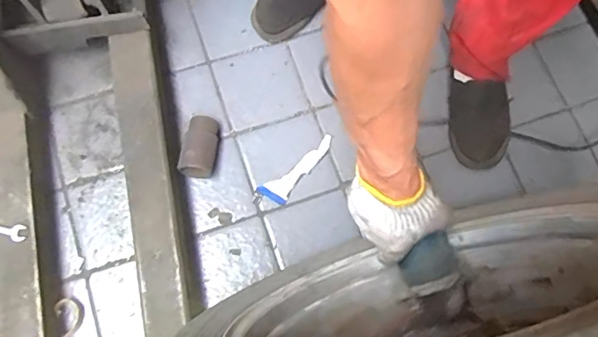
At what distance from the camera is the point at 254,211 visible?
839mm

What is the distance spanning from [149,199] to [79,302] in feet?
0.711

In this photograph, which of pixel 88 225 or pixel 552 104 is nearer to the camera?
pixel 88 225

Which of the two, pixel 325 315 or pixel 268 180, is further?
pixel 268 180

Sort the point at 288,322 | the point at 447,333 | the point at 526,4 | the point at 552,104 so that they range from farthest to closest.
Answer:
the point at 552,104, the point at 526,4, the point at 447,333, the point at 288,322

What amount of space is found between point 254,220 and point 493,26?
0.508 m

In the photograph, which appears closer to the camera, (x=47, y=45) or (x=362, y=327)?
(x=362, y=327)

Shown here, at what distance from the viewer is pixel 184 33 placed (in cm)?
92.2

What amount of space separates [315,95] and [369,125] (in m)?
0.497

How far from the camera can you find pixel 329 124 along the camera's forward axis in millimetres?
886

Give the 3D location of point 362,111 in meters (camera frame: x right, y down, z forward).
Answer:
(0.052, -0.047, 0.391)

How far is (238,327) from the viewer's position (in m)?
0.527

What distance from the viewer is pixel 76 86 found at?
0.880 meters

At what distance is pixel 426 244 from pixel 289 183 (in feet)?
1.092

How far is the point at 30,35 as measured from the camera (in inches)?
30.02

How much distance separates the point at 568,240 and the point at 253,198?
1.598ft

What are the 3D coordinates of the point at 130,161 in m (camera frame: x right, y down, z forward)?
(-0.268, -0.011, 0.762)

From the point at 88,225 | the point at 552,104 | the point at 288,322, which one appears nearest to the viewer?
the point at 288,322

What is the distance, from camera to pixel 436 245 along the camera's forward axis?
575mm

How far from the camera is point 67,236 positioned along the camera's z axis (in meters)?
0.814

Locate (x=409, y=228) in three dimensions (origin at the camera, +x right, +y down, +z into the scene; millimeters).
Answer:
(119, 65, 518)

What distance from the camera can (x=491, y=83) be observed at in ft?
2.810

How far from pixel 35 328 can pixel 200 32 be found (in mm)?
577
